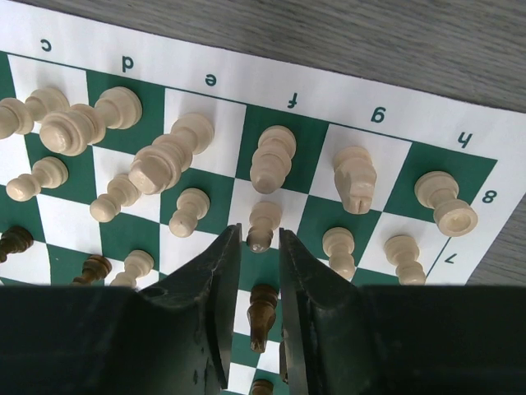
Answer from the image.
Input: which way should the dark pawn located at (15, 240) move sideways to be horizontally centered in the image? one word please.
Output: Right
Input: Considering only the image's vertical axis, to reach the board located at (415, 133), which way does the dark pawn need to move?
Output: Up
Input: left or right: which way does the dark pawn go to reach the board located at (415, 133)?
Output: Right
Input: i'm wondering: would 50 millimetres forward take the fingertips past the board located at (415, 133)? Reply YES or NO.
Output: YES
